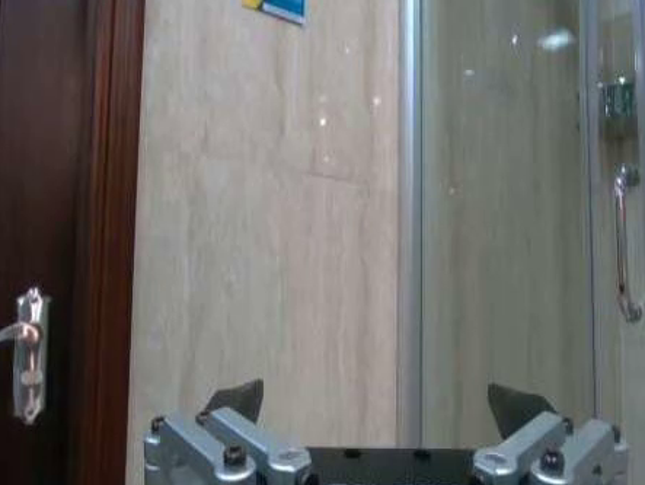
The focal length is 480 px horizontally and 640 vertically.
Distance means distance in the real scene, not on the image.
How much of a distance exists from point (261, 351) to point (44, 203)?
1.194ft

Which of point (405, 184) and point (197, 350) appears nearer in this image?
point (197, 350)

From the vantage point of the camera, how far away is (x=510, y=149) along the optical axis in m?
0.756

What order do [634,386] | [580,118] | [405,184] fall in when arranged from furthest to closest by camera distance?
[405,184] > [580,118] > [634,386]

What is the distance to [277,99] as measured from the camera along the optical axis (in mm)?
827

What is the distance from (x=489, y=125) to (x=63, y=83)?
684mm

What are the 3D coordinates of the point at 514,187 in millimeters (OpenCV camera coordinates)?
(310, -67, 742)

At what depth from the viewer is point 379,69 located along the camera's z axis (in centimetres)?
93.6

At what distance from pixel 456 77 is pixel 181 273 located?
0.556 metres

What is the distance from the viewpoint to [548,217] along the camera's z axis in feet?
2.244

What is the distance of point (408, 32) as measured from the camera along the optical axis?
3.138ft

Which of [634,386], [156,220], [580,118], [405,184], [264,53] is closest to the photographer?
[634,386]

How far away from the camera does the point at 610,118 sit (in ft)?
2.024

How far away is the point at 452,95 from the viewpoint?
88.2 centimetres

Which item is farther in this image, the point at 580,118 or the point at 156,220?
the point at 156,220

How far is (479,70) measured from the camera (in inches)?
32.58

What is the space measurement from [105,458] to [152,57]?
1.431ft

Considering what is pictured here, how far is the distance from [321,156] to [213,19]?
0.247 metres

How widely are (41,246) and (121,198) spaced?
0.484ft

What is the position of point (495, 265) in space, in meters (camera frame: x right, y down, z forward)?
(0.287, 0.028, 0.765)

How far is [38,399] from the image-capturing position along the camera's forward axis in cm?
70.8

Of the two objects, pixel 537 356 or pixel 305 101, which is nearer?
pixel 537 356

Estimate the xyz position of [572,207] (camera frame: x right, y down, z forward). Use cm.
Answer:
(35.7, -3.8, 65.0)
